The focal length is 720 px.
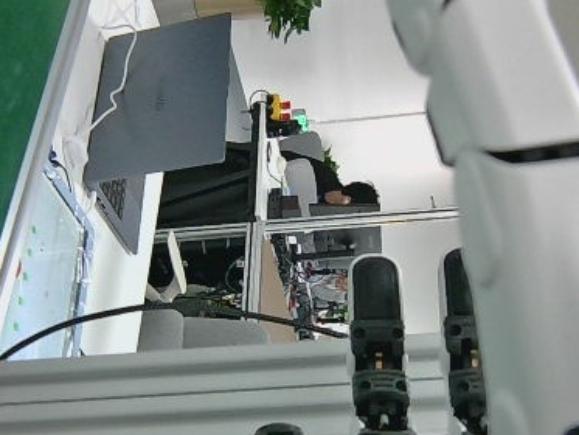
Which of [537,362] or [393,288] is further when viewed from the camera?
[393,288]

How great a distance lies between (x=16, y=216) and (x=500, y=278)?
31.7 cm

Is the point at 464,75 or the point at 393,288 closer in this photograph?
the point at 464,75

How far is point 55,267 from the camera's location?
0.867 m

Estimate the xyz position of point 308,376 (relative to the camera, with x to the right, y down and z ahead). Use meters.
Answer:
(0.011, 0.093, 0.416)

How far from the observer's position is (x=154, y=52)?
127.2 cm

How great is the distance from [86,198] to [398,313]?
37.75 inches

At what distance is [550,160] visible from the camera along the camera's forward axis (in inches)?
3.19

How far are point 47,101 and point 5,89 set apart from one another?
4.8 centimetres

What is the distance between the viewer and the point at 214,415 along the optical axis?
1.356 feet

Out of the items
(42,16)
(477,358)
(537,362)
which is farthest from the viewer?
(42,16)

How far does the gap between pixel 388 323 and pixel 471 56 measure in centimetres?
13.2

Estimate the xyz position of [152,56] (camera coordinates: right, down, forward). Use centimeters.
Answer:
(-23.3, -27.3, 126.5)

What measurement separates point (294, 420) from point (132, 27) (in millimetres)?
1213

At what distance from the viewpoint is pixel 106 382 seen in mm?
432

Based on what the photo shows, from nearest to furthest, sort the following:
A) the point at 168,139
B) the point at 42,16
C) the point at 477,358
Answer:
the point at 477,358 < the point at 42,16 < the point at 168,139

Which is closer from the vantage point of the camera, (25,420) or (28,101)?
(28,101)

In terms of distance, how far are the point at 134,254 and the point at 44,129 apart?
0.959 metres

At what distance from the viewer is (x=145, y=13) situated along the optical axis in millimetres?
1574

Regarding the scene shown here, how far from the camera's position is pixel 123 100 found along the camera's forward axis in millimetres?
1210

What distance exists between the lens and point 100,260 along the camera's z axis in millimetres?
1155

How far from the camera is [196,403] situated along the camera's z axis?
16.44 inches

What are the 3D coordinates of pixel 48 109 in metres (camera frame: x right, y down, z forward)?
(-0.132, -0.059, 0.405)
